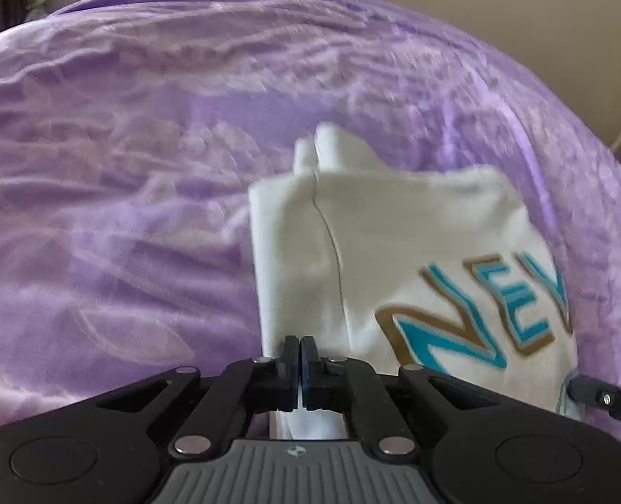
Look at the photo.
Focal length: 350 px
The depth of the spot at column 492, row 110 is 50 centimetres.
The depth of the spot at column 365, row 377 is 9 centimetres.
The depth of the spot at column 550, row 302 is 23 centimetres.
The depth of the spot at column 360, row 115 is 34 centimetres.
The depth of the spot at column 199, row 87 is 29 centimetres.
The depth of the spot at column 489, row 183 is 30 centimetres.
